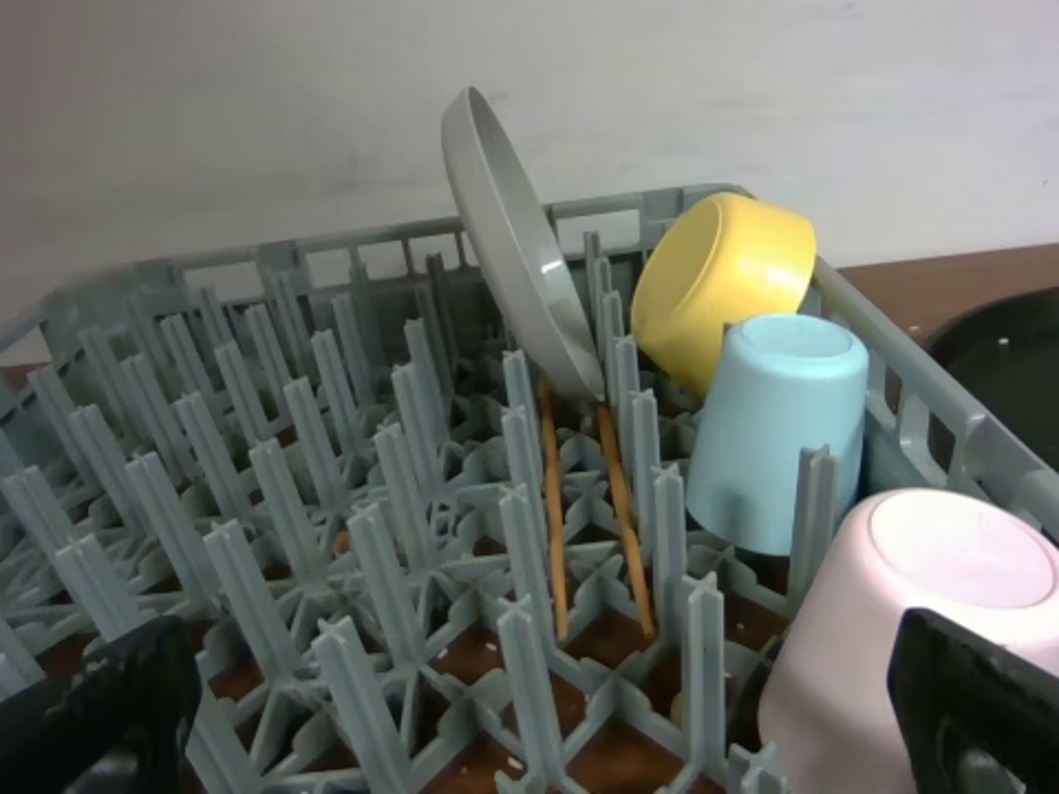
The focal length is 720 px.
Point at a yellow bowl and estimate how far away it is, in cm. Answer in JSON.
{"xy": [731, 263], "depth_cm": 36.1}
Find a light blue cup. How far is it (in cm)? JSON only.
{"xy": [784, 404], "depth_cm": 27.4}
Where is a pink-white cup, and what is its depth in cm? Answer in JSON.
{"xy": [936, 552], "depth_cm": 18.0}
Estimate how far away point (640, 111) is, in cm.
55.5
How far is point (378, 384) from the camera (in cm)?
49.6
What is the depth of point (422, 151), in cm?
56.8
